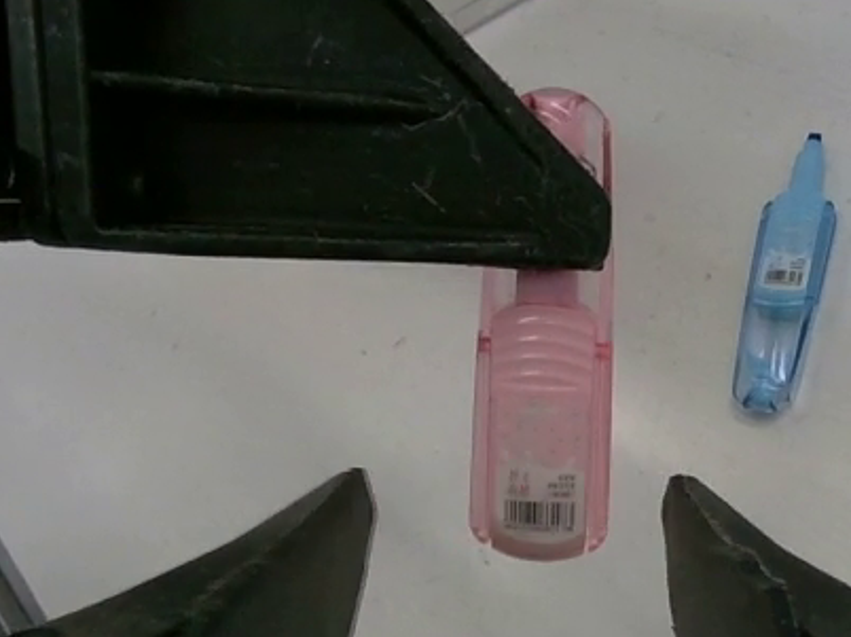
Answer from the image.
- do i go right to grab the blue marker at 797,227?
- Yes
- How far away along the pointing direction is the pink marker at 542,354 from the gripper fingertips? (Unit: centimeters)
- ~1.7 cm
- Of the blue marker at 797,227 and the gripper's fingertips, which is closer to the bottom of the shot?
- The gripper's fingertips
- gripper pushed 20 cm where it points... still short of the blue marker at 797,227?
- No
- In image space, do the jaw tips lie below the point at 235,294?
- Yes
